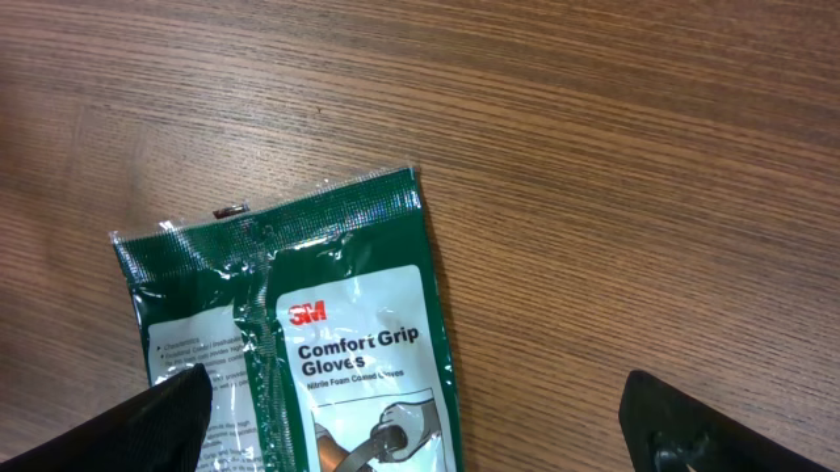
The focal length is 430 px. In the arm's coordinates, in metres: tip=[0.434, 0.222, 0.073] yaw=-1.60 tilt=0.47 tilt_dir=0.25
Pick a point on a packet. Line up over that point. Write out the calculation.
Packet: pixel (284, 293)
Spot straight below the gripper: (442, 328)
Error right in the image ≈ -0.064 m
Error up in the image ≈ 0.013 m
Image right, in the arm's axes = (cos(yaw), sin(yaw)) = (cos(-1.60), sin(-1.60)) = (-0.029, -1.000)
Image up, in the arm's axes = (-sin(yaw), cos(yaw)) = (1.000, -0.029)
Move = error right × image right + error up × image up = -0.064 × (-0.029, -1.000) + 0.013 × (1.000, -0.029) = (0.015, 0.064) m
Goal = tip + move = (0.434, 0.222) + (0.015, 0.064) = (0.449, 0.286) m
Length of the move = √(0.015² + 0.064²) = 0.066 m
Lined up before moving (within 0.02 m)? 0.066 ≥ 0.02, so no
